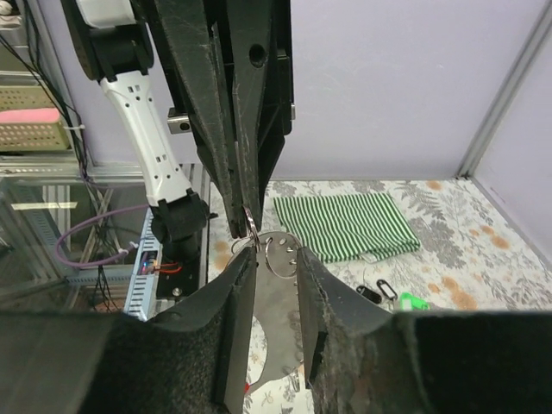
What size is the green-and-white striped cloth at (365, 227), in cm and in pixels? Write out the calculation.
Real span ≈ 26.1 cm
Opposite edges: (289, 231), (408, 226)
Span in pixels = √((408 - 289)² + (231 - 226)²) = 119 px
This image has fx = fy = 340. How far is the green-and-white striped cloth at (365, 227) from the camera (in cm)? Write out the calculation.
Distance = focal length × real span / span in pixels = 340 × 26.1 / 119 = 74.6 cm
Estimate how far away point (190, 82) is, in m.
0.15
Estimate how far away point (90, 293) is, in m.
0.59
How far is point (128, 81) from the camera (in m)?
0.47
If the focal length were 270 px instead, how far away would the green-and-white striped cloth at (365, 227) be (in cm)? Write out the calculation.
Distance = focal length × real span / span in pixels = 270 × 26.1 / 119 = 59.2 cm
